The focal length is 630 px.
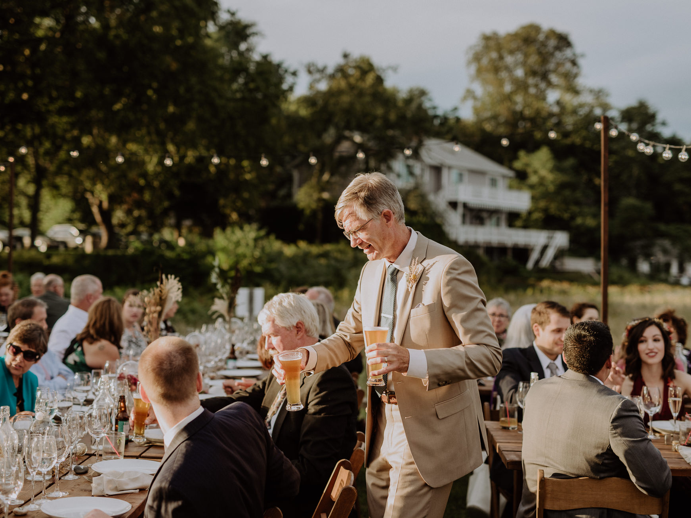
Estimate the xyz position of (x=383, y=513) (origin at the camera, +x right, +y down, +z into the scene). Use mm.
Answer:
(166, 1117, 2776)

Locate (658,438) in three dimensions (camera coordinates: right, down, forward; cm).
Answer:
(189, 109, 381)

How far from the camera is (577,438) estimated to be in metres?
2.76

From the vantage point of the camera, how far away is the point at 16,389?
3882 millimetres

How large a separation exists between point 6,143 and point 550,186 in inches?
1325

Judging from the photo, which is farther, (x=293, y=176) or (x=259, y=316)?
(x=293, y=176)

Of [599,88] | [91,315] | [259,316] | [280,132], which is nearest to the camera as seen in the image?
[259,316]

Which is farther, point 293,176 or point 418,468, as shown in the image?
point 293,176

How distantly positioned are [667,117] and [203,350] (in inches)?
1748

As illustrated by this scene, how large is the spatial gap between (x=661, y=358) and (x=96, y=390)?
3801 millimetres

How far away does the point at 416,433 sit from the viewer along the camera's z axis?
2.54 meters

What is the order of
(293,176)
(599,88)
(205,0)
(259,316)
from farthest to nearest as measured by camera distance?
(599,88) → (293,176) → (205,0) → (259,316)

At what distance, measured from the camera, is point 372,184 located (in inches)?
102

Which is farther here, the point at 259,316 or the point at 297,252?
the point at 297,252

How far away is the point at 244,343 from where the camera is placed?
7228mm

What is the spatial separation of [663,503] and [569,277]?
36763 millimetres

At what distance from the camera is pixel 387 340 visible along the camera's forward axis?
261 cm

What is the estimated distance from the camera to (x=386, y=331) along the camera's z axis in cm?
241

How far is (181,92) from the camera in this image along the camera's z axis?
18.4 meters

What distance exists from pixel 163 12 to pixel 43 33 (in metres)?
3.23

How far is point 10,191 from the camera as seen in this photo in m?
11.7

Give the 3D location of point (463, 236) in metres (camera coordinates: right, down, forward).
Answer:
(6.97, -1.32, 37.35)

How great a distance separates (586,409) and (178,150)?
17.9 meters
